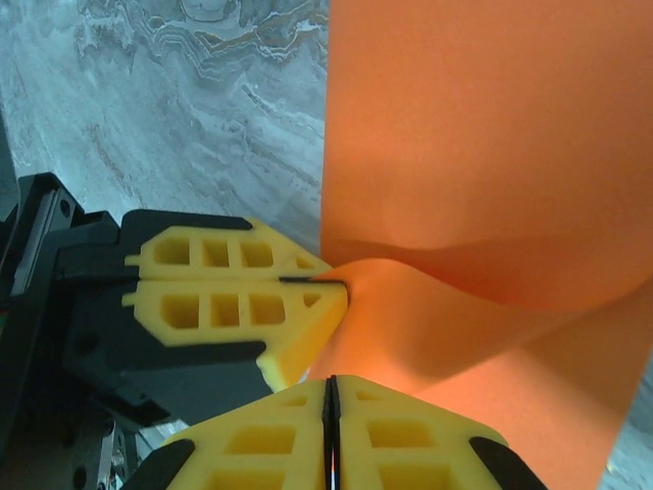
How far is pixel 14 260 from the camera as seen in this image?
4.50 inches

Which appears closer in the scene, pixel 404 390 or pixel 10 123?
pixel 404 390

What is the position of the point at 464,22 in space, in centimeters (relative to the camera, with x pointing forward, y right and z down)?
(9.6, 3.3, -5.4)

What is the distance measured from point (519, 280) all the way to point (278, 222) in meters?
0.09

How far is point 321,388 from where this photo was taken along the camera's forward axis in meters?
0.08

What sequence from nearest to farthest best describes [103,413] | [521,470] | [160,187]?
[521,470] < [103,413] < [160,187]

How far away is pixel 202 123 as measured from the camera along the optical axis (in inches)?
7.28

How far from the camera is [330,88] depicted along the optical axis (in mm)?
129

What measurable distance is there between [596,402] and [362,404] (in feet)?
0.19

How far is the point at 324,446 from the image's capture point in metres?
0.07

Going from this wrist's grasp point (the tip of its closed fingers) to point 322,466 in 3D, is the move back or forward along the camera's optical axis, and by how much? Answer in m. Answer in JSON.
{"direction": "back", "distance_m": 0.033}

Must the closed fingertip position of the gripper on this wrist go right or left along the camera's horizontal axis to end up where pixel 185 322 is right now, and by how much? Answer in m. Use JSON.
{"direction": "left", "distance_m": 0.042}

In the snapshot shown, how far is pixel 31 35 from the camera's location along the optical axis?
0.36m

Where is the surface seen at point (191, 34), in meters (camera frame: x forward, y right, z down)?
(0.179, -0.062, -0.096)

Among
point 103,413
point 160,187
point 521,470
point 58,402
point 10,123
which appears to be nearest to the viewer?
point 521,470

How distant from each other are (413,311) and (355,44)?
8.2cm

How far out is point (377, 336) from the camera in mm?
129

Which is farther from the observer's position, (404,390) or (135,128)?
(135,128)

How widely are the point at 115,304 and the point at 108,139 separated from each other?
21.1 centimetres

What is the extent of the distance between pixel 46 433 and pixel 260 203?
10.2 cm

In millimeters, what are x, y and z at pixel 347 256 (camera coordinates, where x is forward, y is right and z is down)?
(136, 7, 4)

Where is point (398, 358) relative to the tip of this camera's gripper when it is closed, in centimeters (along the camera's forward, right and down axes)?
(3.1, 2.1, 0.0)

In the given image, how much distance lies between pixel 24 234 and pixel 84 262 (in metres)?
0.03

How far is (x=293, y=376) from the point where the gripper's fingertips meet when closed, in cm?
2.9

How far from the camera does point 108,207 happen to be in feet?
0.96

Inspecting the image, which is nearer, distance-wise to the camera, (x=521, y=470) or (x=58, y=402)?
(x=521, y=470)

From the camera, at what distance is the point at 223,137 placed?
175 mm
